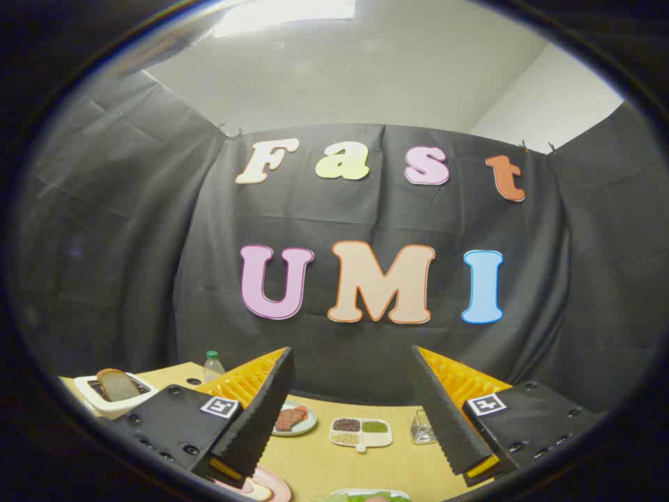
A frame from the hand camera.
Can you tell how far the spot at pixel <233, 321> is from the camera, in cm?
80.0 centimeters
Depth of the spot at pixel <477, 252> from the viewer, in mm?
683 millimeters
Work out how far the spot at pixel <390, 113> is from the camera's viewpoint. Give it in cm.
176.2 centimeters
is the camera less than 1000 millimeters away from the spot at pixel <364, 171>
yes
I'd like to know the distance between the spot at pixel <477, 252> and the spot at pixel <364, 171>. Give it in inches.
21.4 inches
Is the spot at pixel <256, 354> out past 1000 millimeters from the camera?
no
